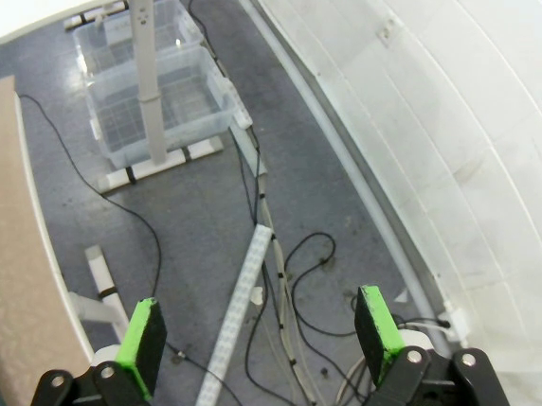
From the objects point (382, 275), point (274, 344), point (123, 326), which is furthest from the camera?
point (382, 275)

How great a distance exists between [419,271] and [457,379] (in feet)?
4.374

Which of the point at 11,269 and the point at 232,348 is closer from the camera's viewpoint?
the point at 11,269

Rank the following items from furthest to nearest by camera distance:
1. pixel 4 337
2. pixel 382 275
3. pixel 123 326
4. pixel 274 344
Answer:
pixel 382 275 → pixel 274 344 → pixel 123 326 → pixel 4 337

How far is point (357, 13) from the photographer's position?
1087mm

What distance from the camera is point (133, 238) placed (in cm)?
117.0

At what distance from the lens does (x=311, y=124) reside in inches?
58.26

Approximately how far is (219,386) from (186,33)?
56.68 inches

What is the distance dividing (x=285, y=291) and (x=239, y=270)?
7.19 inches

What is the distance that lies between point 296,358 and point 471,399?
116.7cm

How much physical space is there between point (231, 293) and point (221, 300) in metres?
0.044

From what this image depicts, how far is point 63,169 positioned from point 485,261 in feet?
5.199

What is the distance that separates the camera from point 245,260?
1.211m

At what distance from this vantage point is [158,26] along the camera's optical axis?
4.858 ft

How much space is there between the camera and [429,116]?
1.002 m

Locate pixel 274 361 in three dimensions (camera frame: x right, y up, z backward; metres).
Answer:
(0.010, -0.549, -1.116)

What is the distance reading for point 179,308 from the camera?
112.1cm

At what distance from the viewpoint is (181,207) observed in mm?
1244

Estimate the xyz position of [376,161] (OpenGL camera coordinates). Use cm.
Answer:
(42.2, 16.9, -133.3)

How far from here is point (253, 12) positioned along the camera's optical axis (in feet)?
5.414

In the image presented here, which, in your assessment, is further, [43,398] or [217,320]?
[217,320]

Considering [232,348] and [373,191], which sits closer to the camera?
[232,348]

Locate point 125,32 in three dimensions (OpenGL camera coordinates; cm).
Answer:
(-69.4, 81.8, -140.9)
